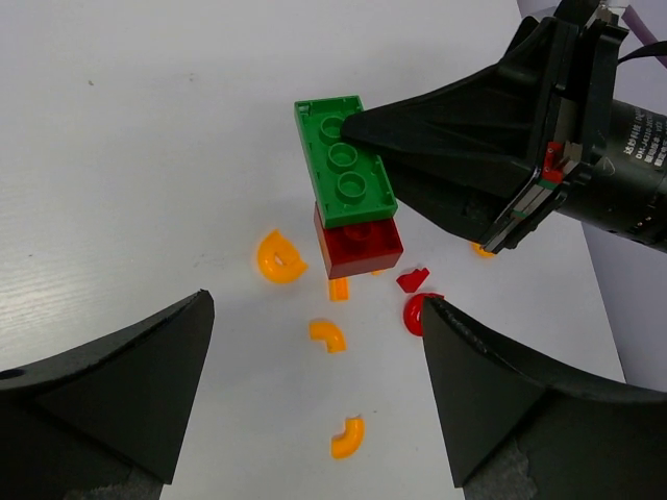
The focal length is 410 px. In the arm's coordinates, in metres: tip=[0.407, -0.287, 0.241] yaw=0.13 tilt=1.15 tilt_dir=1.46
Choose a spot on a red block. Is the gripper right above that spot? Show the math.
Red block: at (355, 249)
Spot straight below the gripper: (202, 320)
Gap right in the picture ≈ 0.022 m
Gap up in the picture ≈ 0.024 m
Picture right, in the arm's axes = (cos(yaw), sin(yaw)) = (cos(0.13), sin(0.13)) = (0.992, 0.130)
Picture up, in the arm's axes = (-sin(yaw), cos(yaw)) = (-0.130, 0.992)
Move = gap right · picture right + gap up · picture up = 0.022 · (0.992, 0.130) + 0.024 · (-0.130, 0.992) = (0.019, 0.027) m
Goal = tip + move = (0.407, -0.287) + (0.019, 0.027) = (0.426, -0.260) m
Length of the move = √(0.019² + 0.027²) = 0.033 m
Lined up (within 0.02 m)? 0.033 ≥ 0.02, so no
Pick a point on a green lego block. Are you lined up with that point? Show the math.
Green lego block: at (348, 176)
Spot straight below the gripper: (202, 320)
Gap right in the picture ≈ 0.017 m
Gap up in the picture ≈ 0.054 m
Picture right, in the arm's axes = (cos(yaw), sin(yaw)) = (cos(0.13), sin(0.13)) = (0.992, 0.130)
Picture up, in the arm's axes = (-sin(yaw), cos(yaw)) = (-0.130, 0.992)
Move = gap right · picture right + gap up · picture up = 0.017 · (0.992, 0.130) + 0.054 · (-0.130, 0.992) = (0.010, 0.056) m
Goal = tip + move = (0.407, -0.287) + (0.010, 0.056) = (0.417, -0.231) m
Length of the move = √(0.010² + 0.056²) = 0.057 m
Lined up (within 0.02 m)? 0.057 ≥ 0.02, so no
